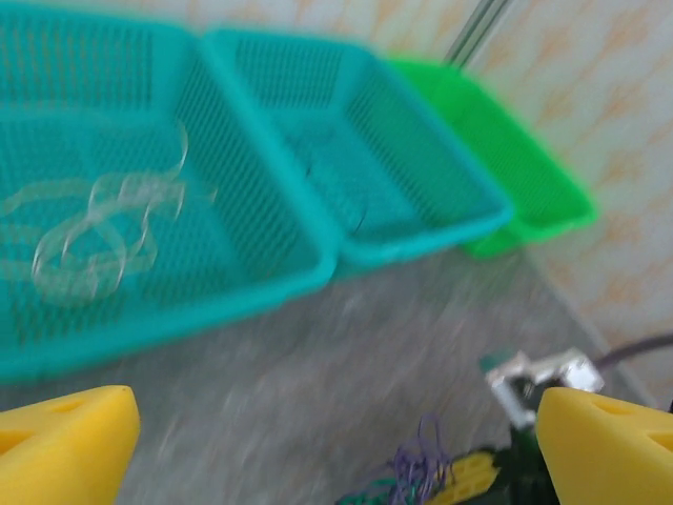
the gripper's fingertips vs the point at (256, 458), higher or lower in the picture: Higher
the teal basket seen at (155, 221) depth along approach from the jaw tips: 30 cm
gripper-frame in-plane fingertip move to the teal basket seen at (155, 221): Left 18 cm and down 7 cm
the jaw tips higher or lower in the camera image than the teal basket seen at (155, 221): Lower
